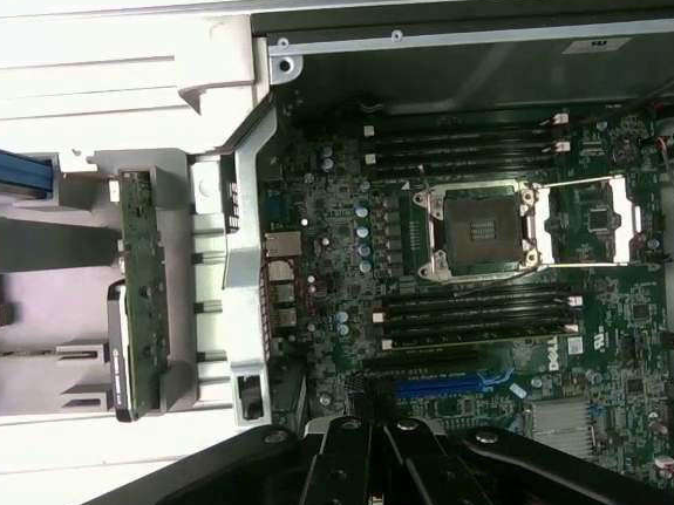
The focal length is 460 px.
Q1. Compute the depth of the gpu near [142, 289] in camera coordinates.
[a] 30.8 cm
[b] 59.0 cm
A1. a

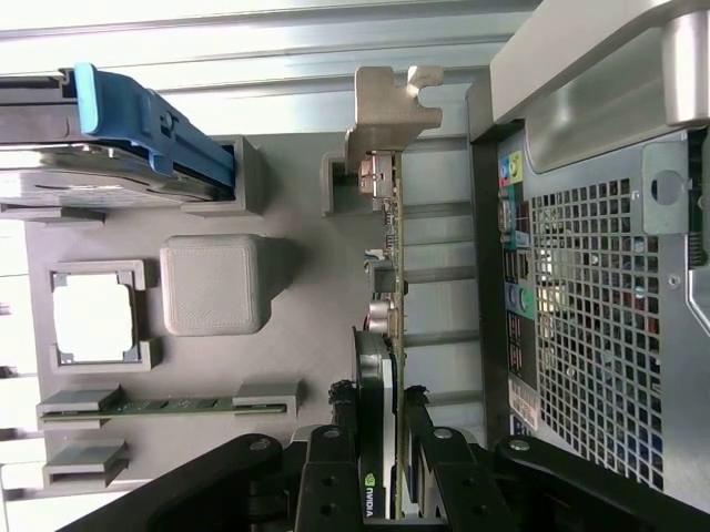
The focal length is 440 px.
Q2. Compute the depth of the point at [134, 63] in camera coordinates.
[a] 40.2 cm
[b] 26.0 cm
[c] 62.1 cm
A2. b

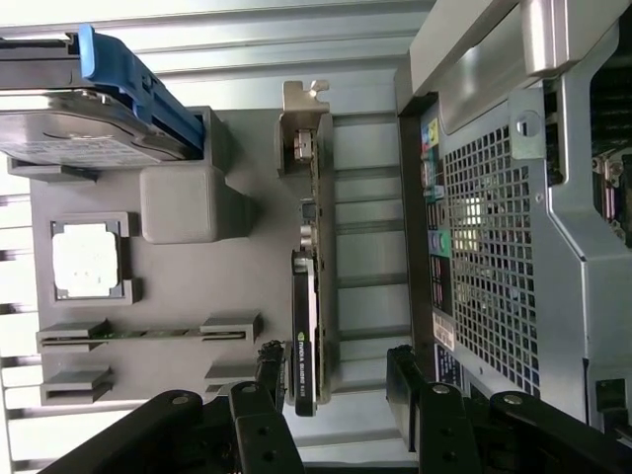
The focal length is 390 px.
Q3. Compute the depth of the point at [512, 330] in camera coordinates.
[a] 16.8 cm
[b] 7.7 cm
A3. a

